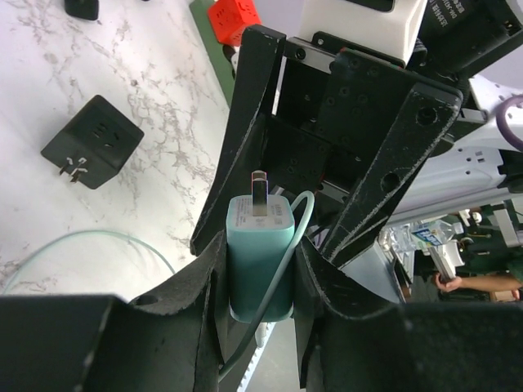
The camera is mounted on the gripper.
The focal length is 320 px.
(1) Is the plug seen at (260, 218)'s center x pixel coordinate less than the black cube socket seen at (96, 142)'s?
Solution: no
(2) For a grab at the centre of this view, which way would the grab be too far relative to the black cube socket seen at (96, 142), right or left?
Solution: right
